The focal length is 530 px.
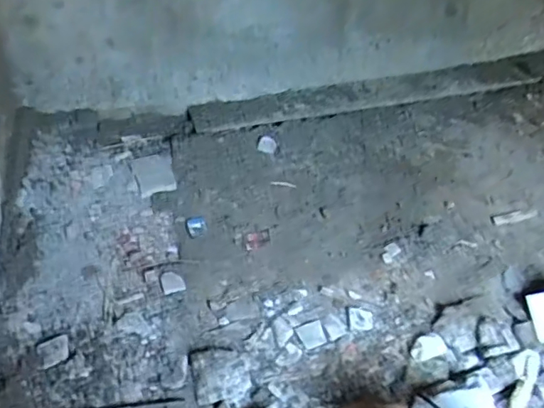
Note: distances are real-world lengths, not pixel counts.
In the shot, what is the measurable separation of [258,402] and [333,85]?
66.71 inches

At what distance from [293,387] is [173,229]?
30.40 inches

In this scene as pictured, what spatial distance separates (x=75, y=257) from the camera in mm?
1937

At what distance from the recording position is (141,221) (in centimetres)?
208.3

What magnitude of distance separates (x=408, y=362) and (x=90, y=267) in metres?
1.150

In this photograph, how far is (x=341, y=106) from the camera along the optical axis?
2664 millimetres

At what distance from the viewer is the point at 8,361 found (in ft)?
5.232

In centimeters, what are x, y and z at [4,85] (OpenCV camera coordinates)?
(-113.1, -50.1, 224.9)

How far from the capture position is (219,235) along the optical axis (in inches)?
82.20

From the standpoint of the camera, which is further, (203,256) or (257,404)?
(203,256)

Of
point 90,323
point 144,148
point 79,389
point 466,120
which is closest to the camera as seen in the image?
point 79,389

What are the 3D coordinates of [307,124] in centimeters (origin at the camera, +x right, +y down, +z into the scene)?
(17.0, -37.9, 254.3)

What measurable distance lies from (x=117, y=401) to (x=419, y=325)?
3.262 feet

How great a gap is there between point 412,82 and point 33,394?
2.263m

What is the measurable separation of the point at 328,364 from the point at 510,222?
1065 mm

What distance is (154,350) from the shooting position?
169.1 centimetres

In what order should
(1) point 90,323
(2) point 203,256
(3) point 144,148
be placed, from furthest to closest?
(3) point 144,148 > (2) point 203,256 > (1) point 90,323

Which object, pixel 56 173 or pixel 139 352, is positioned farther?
pixel 56 173

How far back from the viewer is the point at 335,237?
206.0 cm

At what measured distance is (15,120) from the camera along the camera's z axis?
2.337 metres

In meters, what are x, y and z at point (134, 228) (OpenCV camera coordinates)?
(-0.535, 0.095, 2.063)

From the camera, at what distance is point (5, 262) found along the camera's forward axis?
1840 mm

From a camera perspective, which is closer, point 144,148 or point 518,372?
point 518,372
